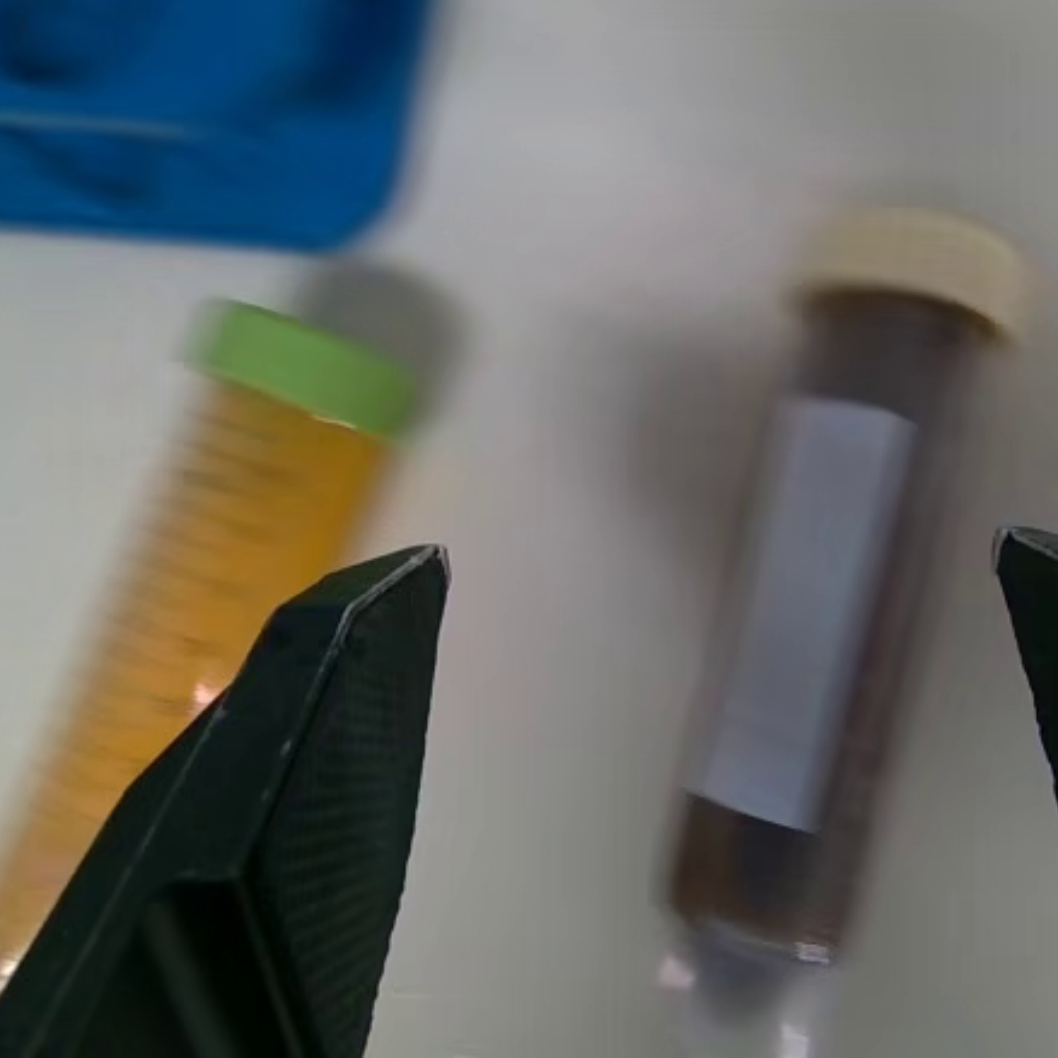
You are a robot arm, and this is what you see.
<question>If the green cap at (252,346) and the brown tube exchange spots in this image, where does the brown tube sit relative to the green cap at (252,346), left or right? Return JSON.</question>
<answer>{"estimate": "left"}</answer>
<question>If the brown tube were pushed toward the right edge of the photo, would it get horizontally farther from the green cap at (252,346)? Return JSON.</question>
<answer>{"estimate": "yes"}</answer>
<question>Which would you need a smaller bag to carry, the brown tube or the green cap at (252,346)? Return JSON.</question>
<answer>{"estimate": "the green cap"}</answer>
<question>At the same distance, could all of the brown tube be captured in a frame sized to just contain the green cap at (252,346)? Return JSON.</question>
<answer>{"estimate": "no"}</answer>
